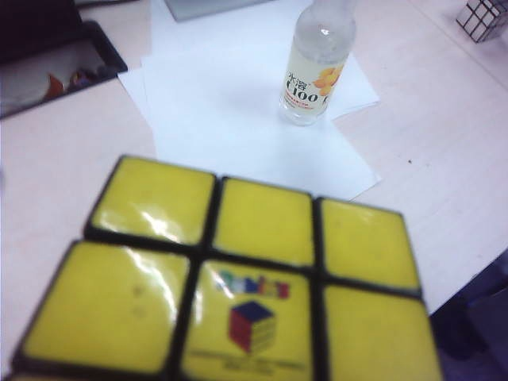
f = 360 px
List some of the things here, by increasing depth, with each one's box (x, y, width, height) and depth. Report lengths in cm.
- clear plastic bottle: [280, 0, 76, 125], 36.2 cm
- white paper sheet: [143, 47, 235, 152], 46.8 cm
- white paper sheet: [118, 68, 32, 55], 47.1 cm
- white paper sheet: [152, 0, 227, 118], 53.8 cm

